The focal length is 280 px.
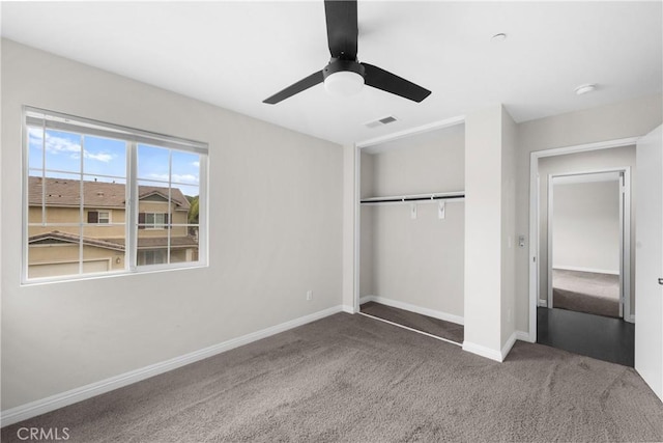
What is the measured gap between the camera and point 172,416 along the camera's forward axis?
6.51 feet

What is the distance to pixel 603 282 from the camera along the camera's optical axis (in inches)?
202

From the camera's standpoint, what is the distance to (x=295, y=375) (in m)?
2.53

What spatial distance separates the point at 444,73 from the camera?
89.5 inches

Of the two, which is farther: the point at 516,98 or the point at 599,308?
the point at 599,308

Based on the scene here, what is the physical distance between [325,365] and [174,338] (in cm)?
144

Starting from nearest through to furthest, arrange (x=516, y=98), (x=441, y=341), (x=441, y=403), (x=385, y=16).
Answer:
1. (x=385, y=16)
2. (x=441, y=403)
3. (x=516, y=98)
4. (x=441, y=341)

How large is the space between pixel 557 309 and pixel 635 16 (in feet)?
13.6

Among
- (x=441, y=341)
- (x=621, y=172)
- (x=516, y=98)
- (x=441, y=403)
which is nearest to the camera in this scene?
(x=441, y=403)

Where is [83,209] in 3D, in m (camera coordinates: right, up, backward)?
(-1.99, 0.10, -2.26)

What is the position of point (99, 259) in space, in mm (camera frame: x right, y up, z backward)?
(-1928, -319, -2350)

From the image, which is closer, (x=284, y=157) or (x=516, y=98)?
(x=516, y=98)

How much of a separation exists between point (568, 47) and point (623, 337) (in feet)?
11.3

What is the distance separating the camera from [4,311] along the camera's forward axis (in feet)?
6.11

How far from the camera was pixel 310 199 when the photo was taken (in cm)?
389

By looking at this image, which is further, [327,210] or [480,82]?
[327,210]

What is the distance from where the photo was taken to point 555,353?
2904mm

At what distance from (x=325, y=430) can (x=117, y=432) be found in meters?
1.35

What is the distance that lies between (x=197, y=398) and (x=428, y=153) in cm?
400

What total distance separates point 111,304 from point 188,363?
905 mm

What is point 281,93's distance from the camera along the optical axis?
196 centimetres

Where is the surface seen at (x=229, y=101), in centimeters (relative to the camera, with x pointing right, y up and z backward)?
(-102, 120, -283)

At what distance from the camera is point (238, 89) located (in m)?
2.58
